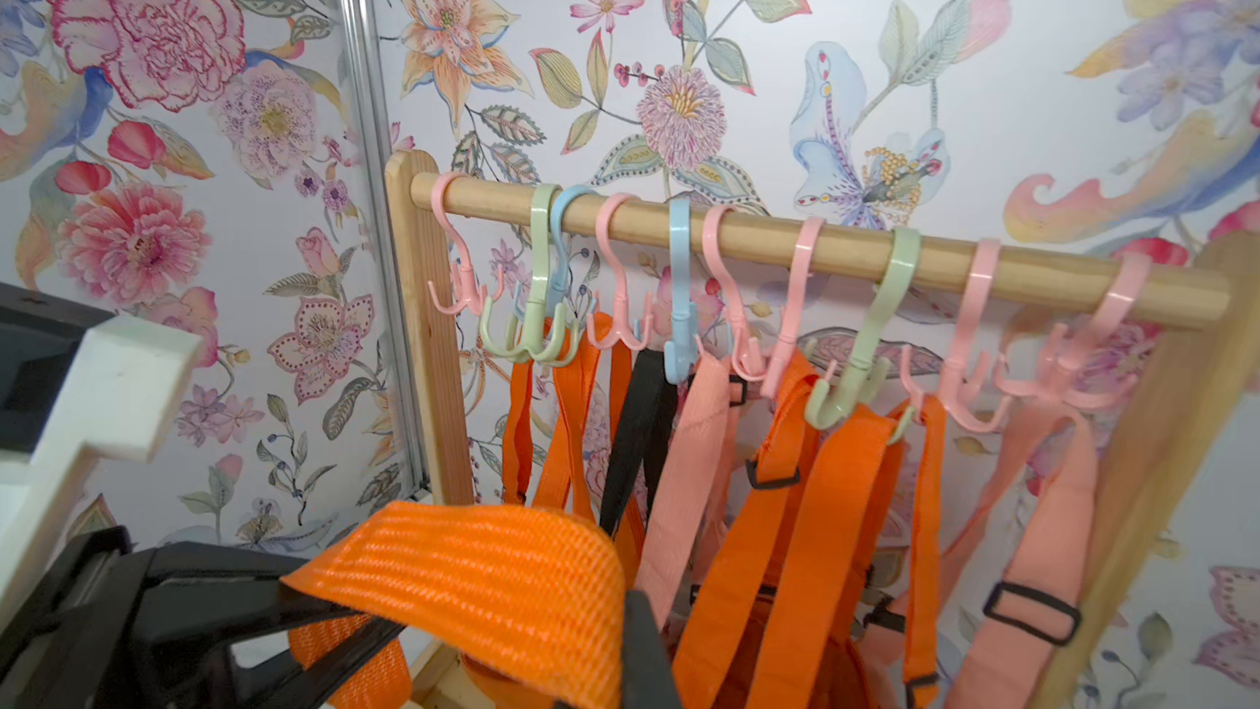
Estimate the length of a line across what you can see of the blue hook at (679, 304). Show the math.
True size ≈ 12.2 cm
Edge pixels: (677, 198), (681, 382)
Apparent size = √((681 − 677)² + (382 − 198)²) = 184 px
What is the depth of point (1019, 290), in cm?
26.2
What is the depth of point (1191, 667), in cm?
43.8
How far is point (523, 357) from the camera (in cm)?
35.5
